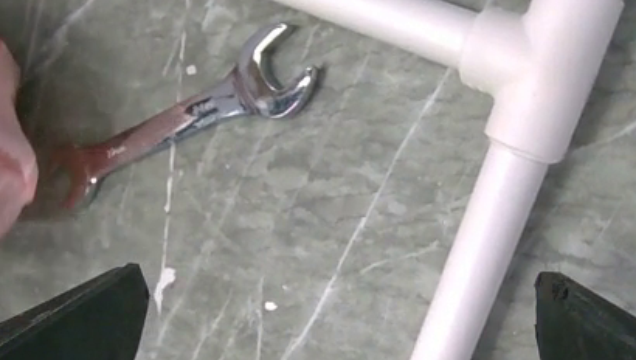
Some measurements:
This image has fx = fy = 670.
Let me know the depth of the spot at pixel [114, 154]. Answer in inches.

17.0 inches.

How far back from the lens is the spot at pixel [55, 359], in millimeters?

110 millimeters.

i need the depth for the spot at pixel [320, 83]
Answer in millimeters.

348 millimeters.

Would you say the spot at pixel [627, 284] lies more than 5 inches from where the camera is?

Yes.

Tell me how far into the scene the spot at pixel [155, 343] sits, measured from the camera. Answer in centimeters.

43.1 centimeters.

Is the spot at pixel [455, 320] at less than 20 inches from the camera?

Yes.

